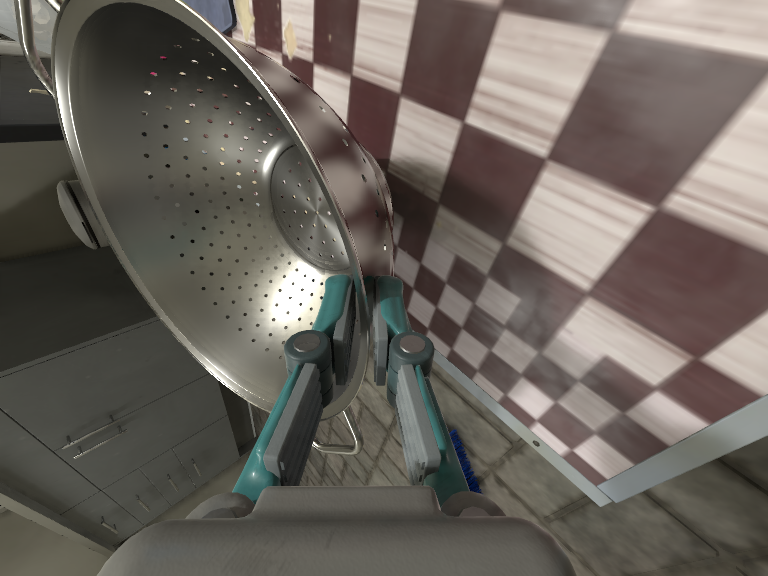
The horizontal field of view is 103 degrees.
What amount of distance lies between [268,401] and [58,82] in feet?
0.735

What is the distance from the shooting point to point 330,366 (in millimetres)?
104

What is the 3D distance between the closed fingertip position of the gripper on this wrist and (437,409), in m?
0.057

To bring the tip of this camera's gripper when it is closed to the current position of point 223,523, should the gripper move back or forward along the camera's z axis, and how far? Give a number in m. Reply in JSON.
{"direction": "back", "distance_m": 0.087}

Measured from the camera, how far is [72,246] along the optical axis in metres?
1.314

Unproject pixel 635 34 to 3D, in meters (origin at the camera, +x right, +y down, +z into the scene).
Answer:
(0.116, -0.117, 0.142)

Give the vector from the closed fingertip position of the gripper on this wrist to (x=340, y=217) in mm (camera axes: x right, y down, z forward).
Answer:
(-6, -36, -30)

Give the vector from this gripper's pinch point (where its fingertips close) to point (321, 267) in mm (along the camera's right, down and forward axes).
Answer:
(-48, -31, 148)

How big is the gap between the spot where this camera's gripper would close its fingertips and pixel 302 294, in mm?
166

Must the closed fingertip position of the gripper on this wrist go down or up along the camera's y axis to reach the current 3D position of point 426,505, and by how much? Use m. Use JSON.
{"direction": "down", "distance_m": 0.026}

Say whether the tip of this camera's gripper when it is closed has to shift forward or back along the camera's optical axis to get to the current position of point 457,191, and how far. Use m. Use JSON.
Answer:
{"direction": "forward", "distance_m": 0.099}

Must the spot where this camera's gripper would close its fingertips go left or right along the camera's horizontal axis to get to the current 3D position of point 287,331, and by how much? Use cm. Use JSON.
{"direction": "left", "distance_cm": 7.8}

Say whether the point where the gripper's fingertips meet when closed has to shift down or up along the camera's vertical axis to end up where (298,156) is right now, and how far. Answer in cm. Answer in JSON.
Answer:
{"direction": "up", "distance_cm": 11.3}

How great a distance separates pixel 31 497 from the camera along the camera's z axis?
1.199 m

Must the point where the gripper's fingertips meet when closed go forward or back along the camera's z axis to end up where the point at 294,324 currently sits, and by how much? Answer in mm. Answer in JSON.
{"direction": "forward", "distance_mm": 144}

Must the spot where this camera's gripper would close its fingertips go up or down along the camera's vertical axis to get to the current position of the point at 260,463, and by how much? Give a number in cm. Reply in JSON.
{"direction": "down", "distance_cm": 2.9}

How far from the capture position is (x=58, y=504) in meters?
1.310

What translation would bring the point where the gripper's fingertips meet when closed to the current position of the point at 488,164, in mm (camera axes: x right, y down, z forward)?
(80, -96, 75)

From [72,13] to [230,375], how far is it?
22.4cm

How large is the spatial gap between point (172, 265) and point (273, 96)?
226 millimetres
